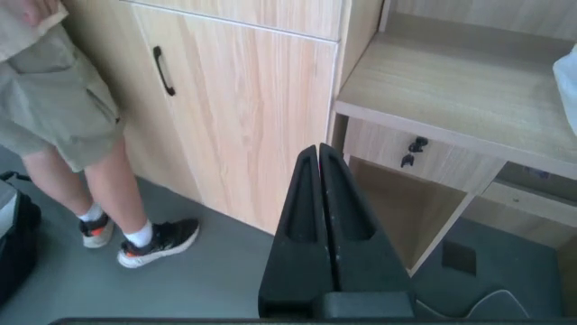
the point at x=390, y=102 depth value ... 53 centimetres
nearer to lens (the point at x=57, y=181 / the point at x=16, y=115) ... the point at x=16, y=115
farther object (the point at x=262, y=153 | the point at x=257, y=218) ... the point at x=257, y=218
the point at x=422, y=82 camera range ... 57 centimetres
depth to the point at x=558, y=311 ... 94 centimetres
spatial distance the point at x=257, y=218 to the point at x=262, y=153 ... 33 centimetres
